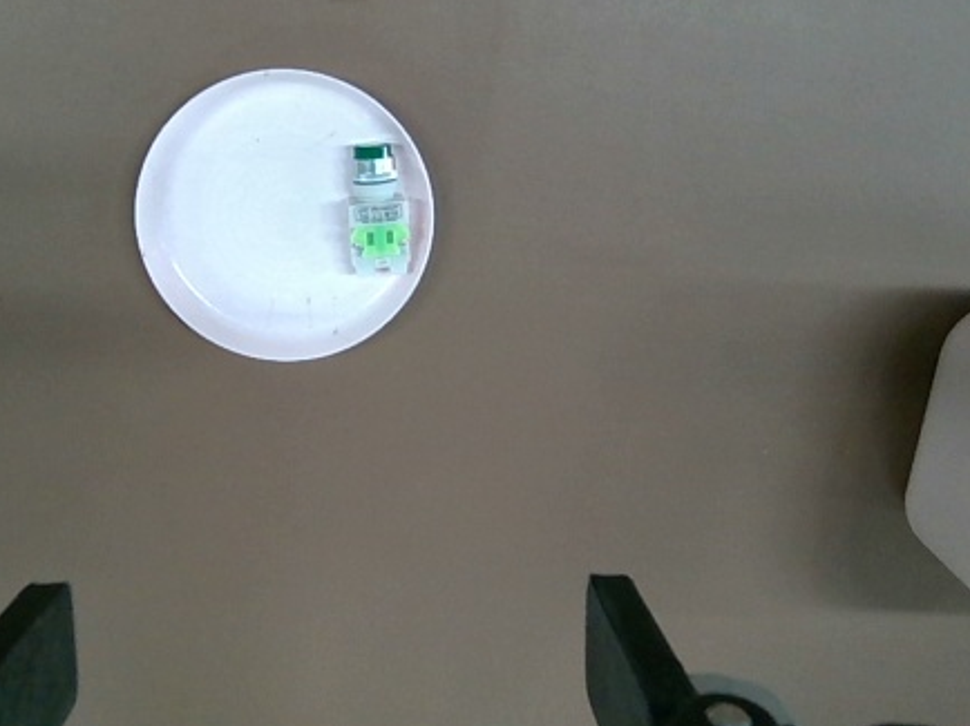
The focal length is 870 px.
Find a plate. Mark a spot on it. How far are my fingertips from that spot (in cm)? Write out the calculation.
Where the fingertips would meet: at (337, 595), depth ≈ 16.4 cm
Plate: at (242, 190), depth ≈ 54.7 cm
Forward = object depth − fingertip depth = 54.7 − 16.4 = 38.3 cm
Right of the fingertips ≈ -8.4 cm
Down from the fingertips ≈ -11.1 cm
Straight-line distance = √(forward² + right² + down²) = √(38.3² + (-8.4)² + (-11.1)²) = 40.8 cm
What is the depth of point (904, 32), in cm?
55.4
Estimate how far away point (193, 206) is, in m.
0.55
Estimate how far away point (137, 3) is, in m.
0.52
